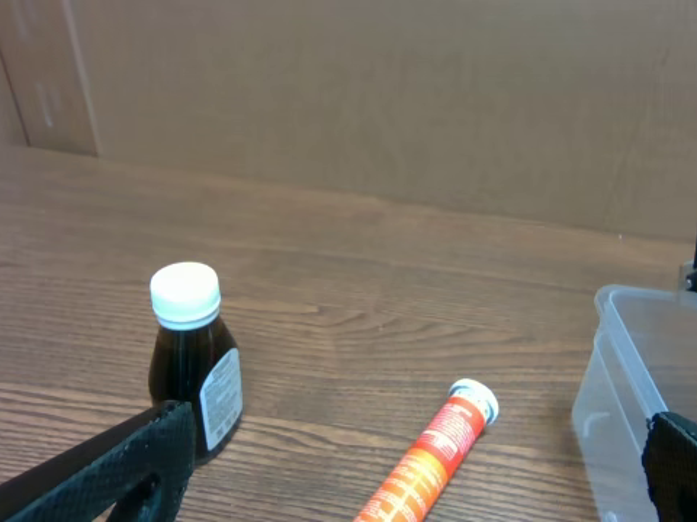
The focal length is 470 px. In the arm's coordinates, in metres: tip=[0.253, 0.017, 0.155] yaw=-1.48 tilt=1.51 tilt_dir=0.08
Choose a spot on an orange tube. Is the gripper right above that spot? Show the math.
Orange tube: pixel (405, 498)
Spot straight below the gripper: below the picture
Gap right in the picture ~ 0.015 m
Gap up in the picture ~ 0.075 m
Picture right, in the arm's axes = (cos(yaw), sin(yaw)) = (cos(-1.48), sin(-1.48)) = (0.091, -0.996)
Picture up, in the arm's axes = (-sin(yaw), cos(yaw)) = (0.996, 0.091)
Move = gap right * picture right + gap up * picture up = 0.015 * (0.091, -0.996) + 0.075 * (0.996, 0.091) = (0.076, -0.008) m
New position = tip + move = (0.253, 0.017) + (0.076, -0.008) = (0.329, 0.009) m
Distance to move = sqrt(0.076**2 + (-0.008)**2) = 0.076 m
Lined up (within 0.02 m)? 0.076 >= 0.02, so no
